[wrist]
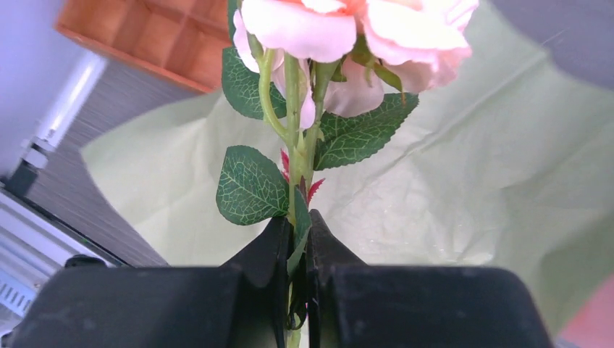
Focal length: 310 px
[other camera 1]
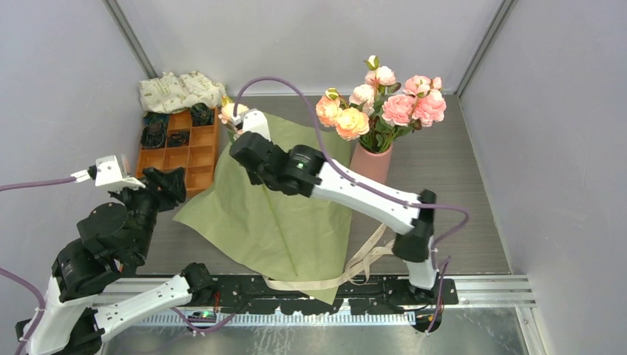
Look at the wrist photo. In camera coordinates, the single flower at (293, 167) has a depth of 114 millimeters.
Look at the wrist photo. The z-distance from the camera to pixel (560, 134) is 384 millimeters.
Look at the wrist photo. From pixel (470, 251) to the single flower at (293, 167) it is 363 millimeters.
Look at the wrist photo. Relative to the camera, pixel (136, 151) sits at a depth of 336 millimeters.
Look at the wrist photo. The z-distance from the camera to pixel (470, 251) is 391 millimeters.
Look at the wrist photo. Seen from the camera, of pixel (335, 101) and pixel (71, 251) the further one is pixel (71, 251).
